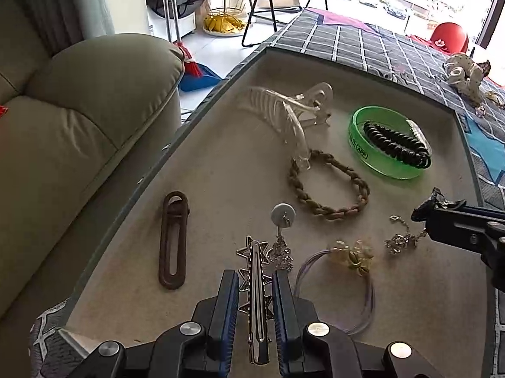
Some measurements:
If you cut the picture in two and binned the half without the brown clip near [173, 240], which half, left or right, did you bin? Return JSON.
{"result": "right"}
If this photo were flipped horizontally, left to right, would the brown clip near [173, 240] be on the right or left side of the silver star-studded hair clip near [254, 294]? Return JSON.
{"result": "right"}
